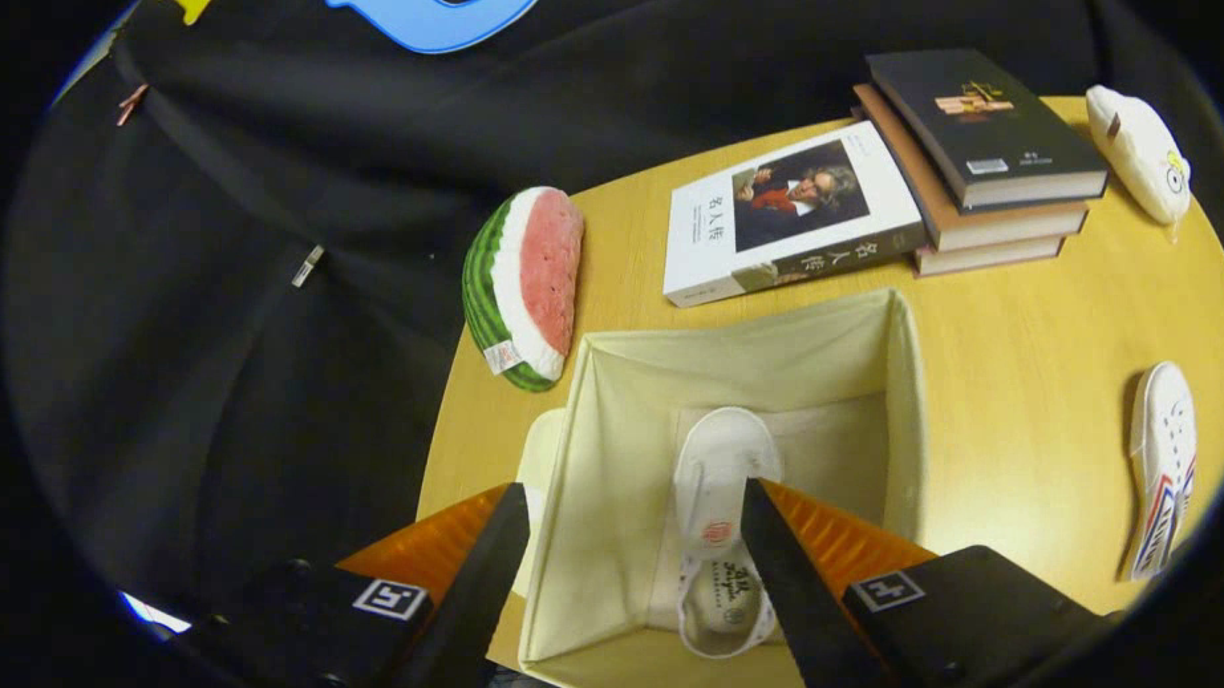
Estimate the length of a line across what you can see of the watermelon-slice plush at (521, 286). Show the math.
Real span ≈ 13.7 cm
Edges: (462, 280), (574, 292)
Span in pixels = sqrt((574 - 462)^2 + (292 - 280)^2) = 113 px
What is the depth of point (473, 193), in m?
0.762
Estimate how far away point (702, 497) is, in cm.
30.5
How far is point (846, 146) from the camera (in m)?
0.382
